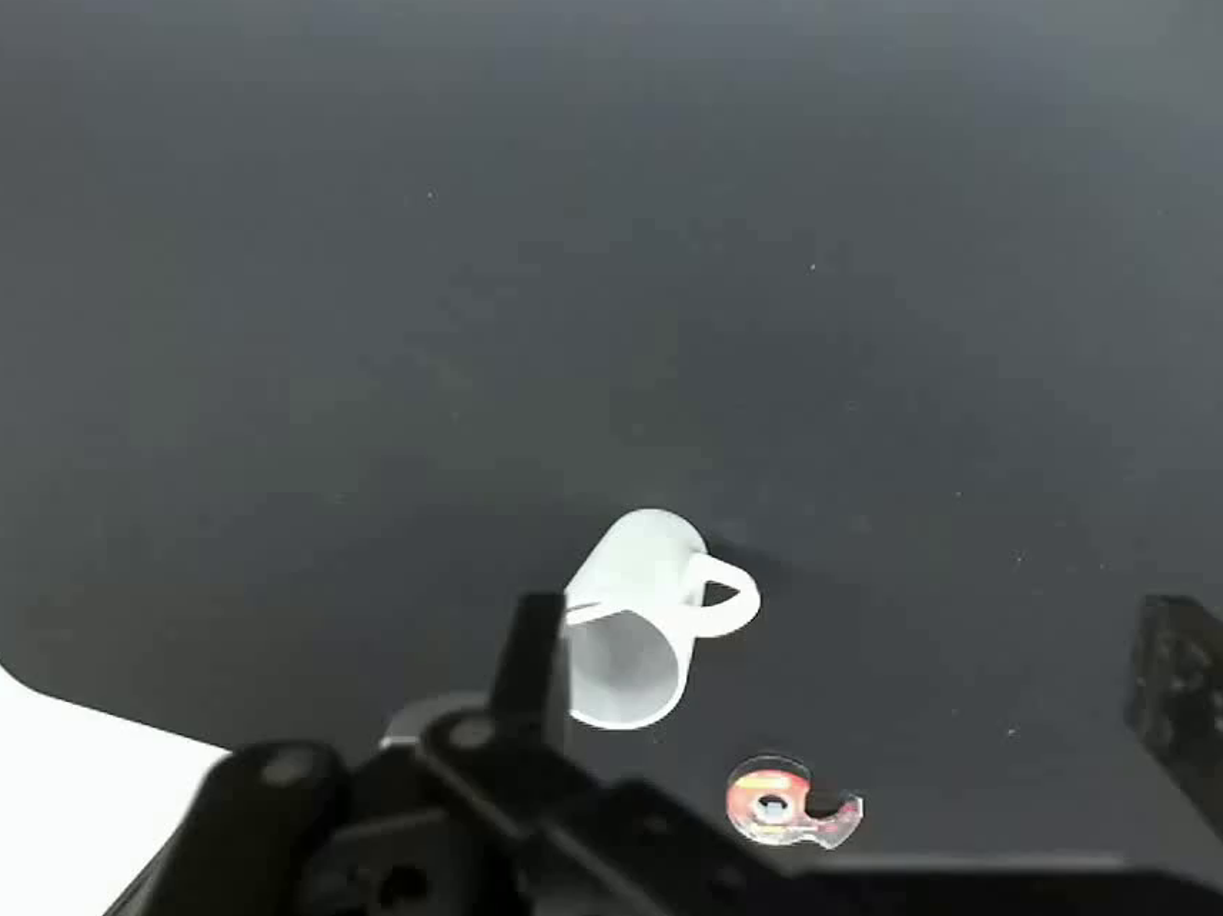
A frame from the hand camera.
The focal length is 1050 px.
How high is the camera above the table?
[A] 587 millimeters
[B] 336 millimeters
A

